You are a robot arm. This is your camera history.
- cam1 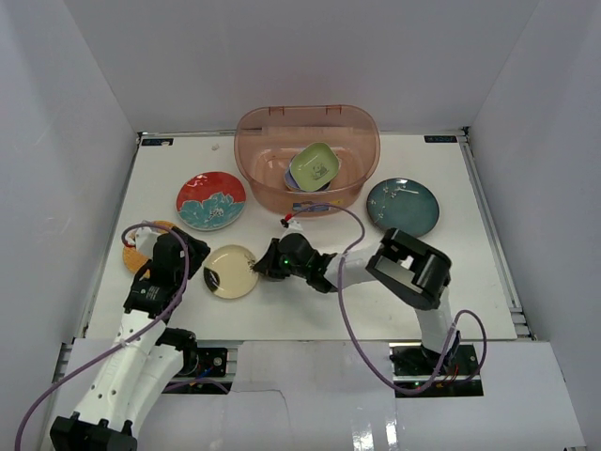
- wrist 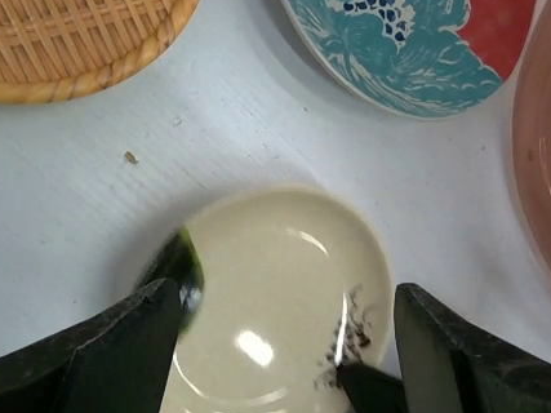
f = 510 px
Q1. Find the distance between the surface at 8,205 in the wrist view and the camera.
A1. Around 22.1 cm

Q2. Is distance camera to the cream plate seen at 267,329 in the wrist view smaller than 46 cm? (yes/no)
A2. Yes

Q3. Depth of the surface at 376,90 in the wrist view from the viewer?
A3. Around 28.5 cm

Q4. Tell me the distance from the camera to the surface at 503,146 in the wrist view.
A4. Around 37.0 cm

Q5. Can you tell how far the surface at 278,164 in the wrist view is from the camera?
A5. Around 28.2 cm

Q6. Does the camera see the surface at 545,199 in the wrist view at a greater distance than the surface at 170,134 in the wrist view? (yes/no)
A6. Yes

